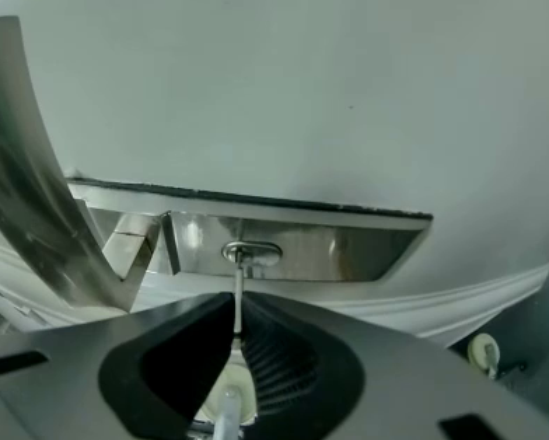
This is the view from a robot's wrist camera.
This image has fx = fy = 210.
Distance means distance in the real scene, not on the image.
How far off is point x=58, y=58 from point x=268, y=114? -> About 10.8 cm, straight-line.
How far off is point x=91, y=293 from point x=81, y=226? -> About 4.3 cm, straight-line.
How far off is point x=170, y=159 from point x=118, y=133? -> About 3.1 cm, straight-line.
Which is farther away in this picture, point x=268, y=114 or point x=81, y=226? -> Point x=268, y=114 is farther.
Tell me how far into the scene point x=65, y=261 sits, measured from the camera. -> Estimated at 6.2 cm.
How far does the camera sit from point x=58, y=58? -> Its depth is about 4.9 cm.
